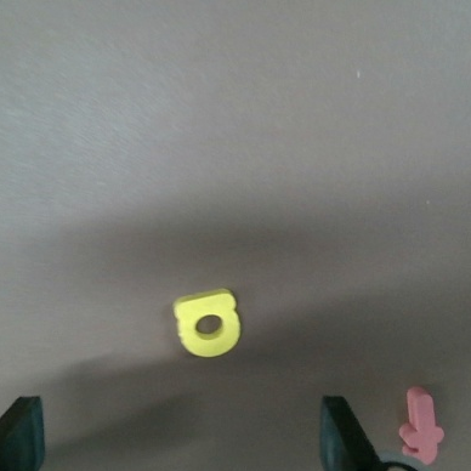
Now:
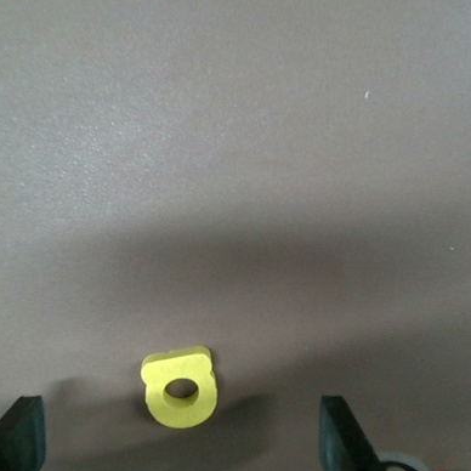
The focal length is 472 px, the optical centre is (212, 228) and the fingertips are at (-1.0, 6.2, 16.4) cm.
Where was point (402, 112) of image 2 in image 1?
[387, 88]
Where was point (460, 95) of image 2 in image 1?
[434, 74]
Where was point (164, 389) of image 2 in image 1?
[195, 324]
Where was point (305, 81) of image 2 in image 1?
[307, 62]
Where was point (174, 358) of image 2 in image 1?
[202, 298]
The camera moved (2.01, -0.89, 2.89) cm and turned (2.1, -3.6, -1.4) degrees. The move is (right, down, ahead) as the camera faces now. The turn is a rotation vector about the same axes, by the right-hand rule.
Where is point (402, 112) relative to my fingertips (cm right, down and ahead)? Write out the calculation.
Same point in image 1: (387, 88)
Lens distortion: small
Without the rotation = (387, 88) rotated by (-2.1, 3.6, 1.4) degrees = (423, 108)
Shift in x = 423 - 402 = 21 px
Pixels from centre = 423 - 212 = 211 px
Depth = (focal length * move right - pixels from centre * move ahead) / shift = (472 * 2.01 - 211 * 2.89) / 21 = (948.72 - 609.79) / 21 = 338.93 / 21 = 16.1 cm
Right of the camera = (x - centre x) * depth / focal length = (402 - 212) * 16.1 / 472 = 6.5 cm
Down from the camera = (y - centre y) * depth / focal length = (112 - 228) * 16.1 / 472 = -4.0 cm
From the fingertips = (right, down, depth) - fingertips = (6.5, -4.0, 16.1) - (-1.0, 6.2, 16.4) = (7.5, -10.2, -0.3) cm
Is that point where the fingertips would close? no
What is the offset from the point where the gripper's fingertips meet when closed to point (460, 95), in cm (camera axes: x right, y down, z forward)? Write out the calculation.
Same point in image 1: (434, 74)
Lens distortion: small
Without the rotation = (434, 74) rotated by (-2.1, 3.6, 1.4) degrees = (472, 94)
Shift in x = 472 - 460 = 12 px
Pixels from centre = 472 - 212 = 260 px
Depth = (focal length * move right - pixels from centre * move ahead) / shift = (472 * 2.01 - 260 * 2.89) / 12 = (948.72 - 751.4) / 12 = 197.32 / 12 = 16.4 cm
Right of the camera = (x - centre x) * depth / focal length = (460 - 212) * 16.4 / 472 = 8.6 cm
Down from the camera = (y - centre y) * depth / focal length = (95 - 228) * 16.4 / 472 = -4.6 cm
From the fingertips = (right, down, depth) - fingertips = (8.6, -4.6, 16.4) - (-1.0, 6.2, 16.4) = (9.6, -10.8, 0.0) cm
Is that point where the fingertips would close? no
